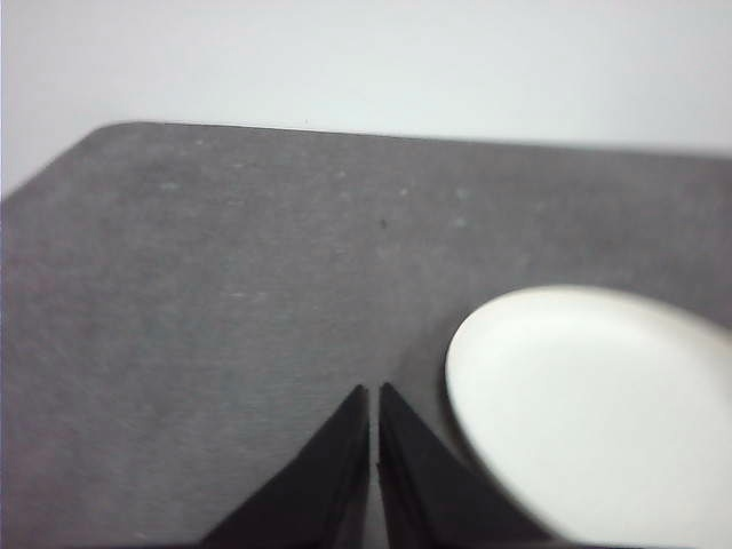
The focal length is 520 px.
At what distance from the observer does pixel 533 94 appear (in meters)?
0.696

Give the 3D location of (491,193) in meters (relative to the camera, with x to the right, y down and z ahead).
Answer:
(0.128, -0.090, 0.572)

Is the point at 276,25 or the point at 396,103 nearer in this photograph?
the point at 276,25

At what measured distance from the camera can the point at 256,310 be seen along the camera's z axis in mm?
350

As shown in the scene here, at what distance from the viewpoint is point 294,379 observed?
298mm

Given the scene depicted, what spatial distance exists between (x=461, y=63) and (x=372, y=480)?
0.572 metres

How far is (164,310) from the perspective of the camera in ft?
1.118

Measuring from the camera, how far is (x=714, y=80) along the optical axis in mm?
705

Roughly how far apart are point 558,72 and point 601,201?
0.702 feet

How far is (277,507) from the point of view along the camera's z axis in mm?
74

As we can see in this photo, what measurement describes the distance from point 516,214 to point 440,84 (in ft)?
0.813

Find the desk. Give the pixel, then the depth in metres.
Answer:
[228,286], 0.371 metres

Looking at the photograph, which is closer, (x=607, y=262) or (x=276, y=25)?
(x=607, y=262)

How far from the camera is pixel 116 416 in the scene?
0.264m

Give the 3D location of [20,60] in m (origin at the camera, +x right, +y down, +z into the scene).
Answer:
(-0.425, -0.258, 0.621)

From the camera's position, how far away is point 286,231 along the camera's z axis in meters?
0.451

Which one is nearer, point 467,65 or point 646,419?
point 646,419

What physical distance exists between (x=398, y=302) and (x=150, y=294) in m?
0.171
